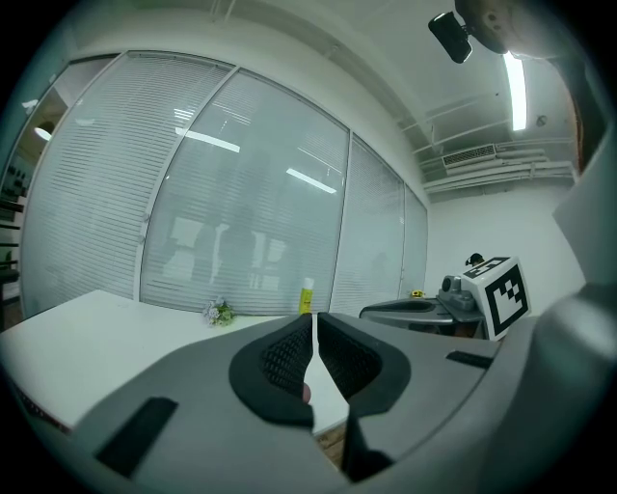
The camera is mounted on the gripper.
<question>How far would I have to move to get from point (x=438, y=260) to point (x=422, y=266) in a straight line? In cm, please.</question>
<answer>37</answer>
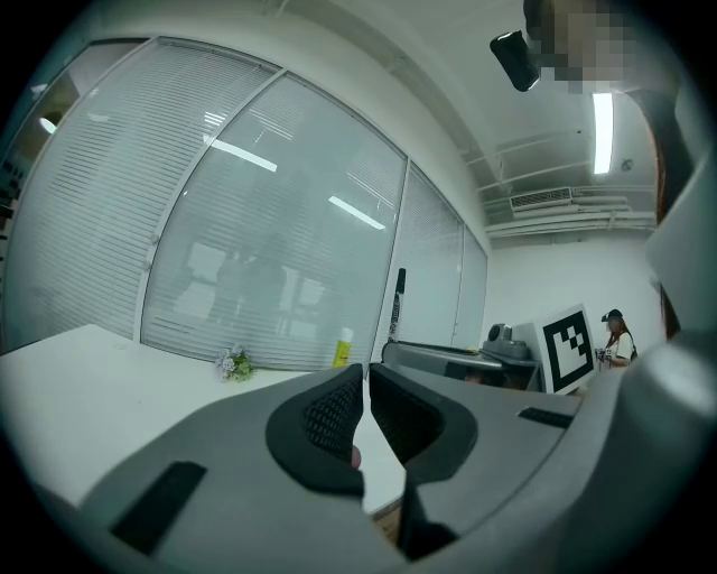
<question>How far would I have to move to get from point (x=307, y=139) to point (x=214, y=283) in a straight line? In cm, please.</question>
<answer>81</answer>
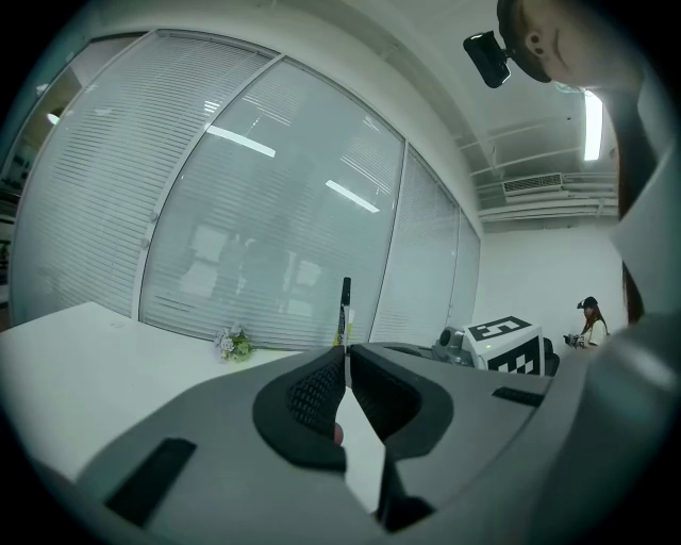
<question>How far would I have to move to get from point (x=220, y=354) to point (x=327, y=316) in a straight line? In cm, please.</question>
<answer>46</answer>
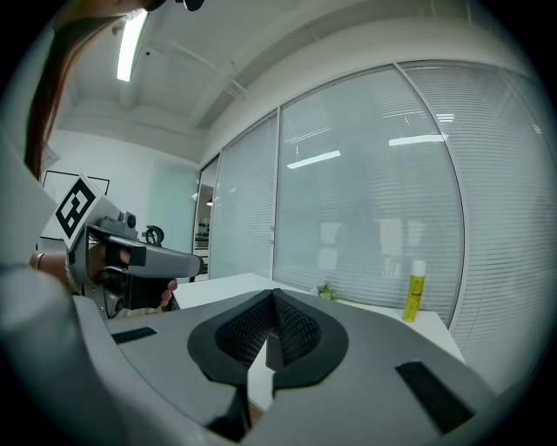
<question>How far would I have to move to get from point (x=372, y=307) to point (x=189, y=196) in a straight line? In cm, please.</question>
<answer>280</answer>
